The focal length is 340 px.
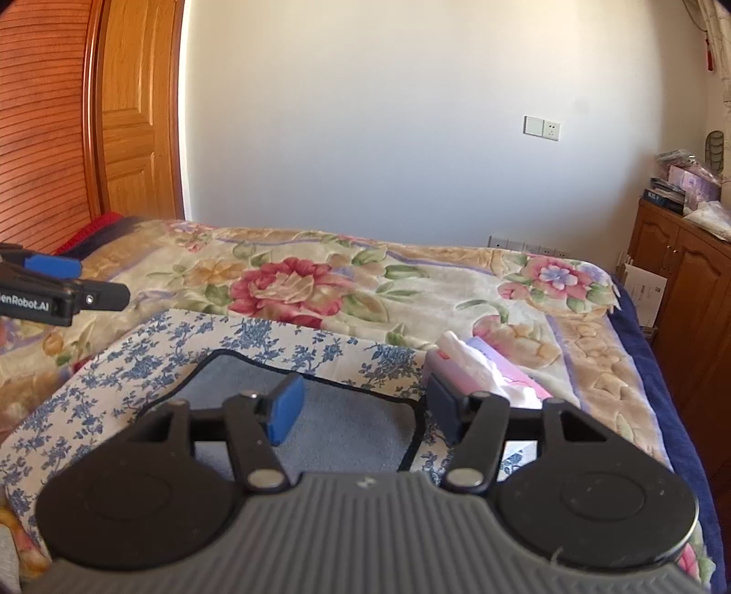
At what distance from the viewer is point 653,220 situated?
1075mm

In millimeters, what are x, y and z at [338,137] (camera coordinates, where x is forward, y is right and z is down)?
(1462, -136, -762)

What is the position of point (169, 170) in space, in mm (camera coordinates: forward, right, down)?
(1596, -1133, -739)

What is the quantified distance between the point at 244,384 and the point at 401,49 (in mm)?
1490

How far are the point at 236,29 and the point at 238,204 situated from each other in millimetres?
1016

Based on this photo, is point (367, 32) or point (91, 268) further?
point (367, 32)

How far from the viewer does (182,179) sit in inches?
67.40

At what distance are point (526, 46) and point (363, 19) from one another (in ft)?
2.44

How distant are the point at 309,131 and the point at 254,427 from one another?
1.66 metres

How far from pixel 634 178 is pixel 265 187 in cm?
187.7

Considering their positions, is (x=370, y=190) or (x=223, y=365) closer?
(x=223, y=365)

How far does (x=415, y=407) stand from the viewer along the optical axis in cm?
37.4

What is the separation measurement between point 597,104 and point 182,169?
7.274 ft

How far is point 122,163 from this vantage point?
4.097ft

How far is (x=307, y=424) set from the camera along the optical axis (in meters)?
0.35

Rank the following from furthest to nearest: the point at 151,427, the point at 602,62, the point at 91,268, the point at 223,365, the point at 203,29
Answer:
the point at 203,29
the point at 602,62
the point at 91,268
the point at 223,365
the point at 151,427

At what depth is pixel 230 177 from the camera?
1.68 metres

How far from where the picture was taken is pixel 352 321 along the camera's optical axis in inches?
23.59

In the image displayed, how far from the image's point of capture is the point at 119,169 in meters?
1.24

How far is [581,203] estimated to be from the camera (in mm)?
1306

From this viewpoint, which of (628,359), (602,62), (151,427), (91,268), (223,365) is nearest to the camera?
(151,427)

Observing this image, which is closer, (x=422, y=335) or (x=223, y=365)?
(x=223, y=365)

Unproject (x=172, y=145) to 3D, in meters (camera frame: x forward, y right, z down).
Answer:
(1.554, -1.114, -0.875)
